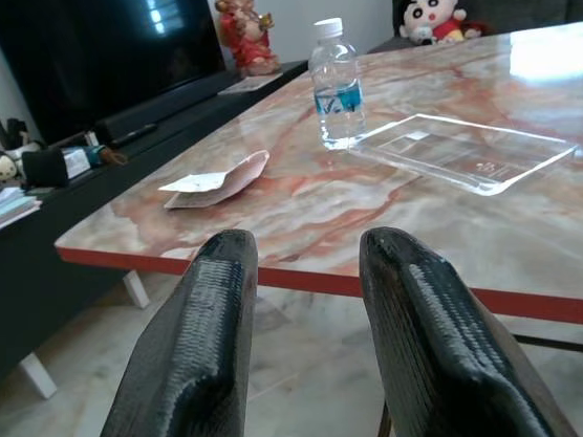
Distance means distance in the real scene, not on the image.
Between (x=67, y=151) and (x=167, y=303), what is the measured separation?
1.255m

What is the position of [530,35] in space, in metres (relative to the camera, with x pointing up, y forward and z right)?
(0.357, 0.831, 0.463)

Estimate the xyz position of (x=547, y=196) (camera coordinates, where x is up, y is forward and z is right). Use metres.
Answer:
(0.016, 0.322, 0.192)

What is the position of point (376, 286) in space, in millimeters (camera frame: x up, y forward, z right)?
(-14, 85, 17)

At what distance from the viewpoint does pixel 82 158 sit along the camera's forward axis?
1188mm

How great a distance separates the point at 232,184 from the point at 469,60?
0.540m

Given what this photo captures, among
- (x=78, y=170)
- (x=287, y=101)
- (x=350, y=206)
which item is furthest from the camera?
(x=78, y=170)

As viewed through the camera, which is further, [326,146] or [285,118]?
[285,118]

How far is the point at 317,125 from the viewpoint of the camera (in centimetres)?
61.0

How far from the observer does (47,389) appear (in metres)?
1.219

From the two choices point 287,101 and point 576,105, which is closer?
point 576,105

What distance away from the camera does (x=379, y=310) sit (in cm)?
8.6

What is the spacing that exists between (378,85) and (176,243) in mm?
483

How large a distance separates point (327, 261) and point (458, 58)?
632 millimetres

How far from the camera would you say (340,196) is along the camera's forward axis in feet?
1.290

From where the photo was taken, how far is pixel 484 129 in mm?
454

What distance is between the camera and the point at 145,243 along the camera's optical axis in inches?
16.14

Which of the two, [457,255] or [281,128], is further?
[281,128]

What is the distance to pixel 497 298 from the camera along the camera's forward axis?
10.00 inches

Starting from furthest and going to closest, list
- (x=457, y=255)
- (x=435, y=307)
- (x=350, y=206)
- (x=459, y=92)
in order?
(x=459, y=92), (x=350, y=206), (x=457, y=255), (x=435, y=307)

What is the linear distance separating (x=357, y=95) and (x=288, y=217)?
0.188m

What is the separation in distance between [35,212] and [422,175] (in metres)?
0.989

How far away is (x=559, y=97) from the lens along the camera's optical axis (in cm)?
49.2
